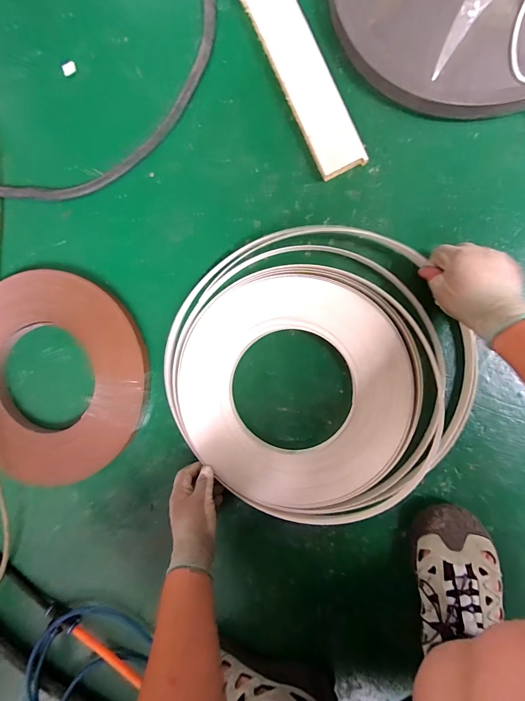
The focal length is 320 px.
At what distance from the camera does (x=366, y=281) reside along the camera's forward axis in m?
0.501

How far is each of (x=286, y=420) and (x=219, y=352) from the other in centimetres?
15.6

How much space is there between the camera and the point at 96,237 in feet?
1.904

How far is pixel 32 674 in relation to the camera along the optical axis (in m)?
0.582

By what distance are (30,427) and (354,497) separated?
59.8 cm

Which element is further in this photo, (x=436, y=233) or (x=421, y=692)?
(x=436, y=233)

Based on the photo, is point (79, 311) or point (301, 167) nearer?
point (301, 167)

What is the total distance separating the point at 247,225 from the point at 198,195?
97mm

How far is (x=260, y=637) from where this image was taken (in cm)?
54.5

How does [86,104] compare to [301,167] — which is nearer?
[301,167]

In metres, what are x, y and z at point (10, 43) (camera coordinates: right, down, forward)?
(-0.465, -0.566, 0.595)

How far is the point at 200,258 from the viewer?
55.3 centimetres

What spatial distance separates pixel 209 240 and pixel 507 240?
0.457 meters

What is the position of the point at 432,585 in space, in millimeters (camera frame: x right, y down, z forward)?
(237, 328, 450)

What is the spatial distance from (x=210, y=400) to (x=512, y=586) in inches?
21.15

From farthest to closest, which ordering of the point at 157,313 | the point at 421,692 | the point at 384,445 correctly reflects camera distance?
the point at 157,313 → the point at 384,445 → the point at 421,692

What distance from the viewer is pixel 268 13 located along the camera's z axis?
50.3 cm

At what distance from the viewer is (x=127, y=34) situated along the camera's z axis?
568 millimetres

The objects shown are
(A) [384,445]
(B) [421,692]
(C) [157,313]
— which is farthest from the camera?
(C) [157,313]

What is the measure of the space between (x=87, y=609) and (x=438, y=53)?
107.8 centimetres

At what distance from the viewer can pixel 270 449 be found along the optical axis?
521mm

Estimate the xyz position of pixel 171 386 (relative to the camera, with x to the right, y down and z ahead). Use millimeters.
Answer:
(-152, 61, 540)

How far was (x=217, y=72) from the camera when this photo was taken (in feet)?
1.755
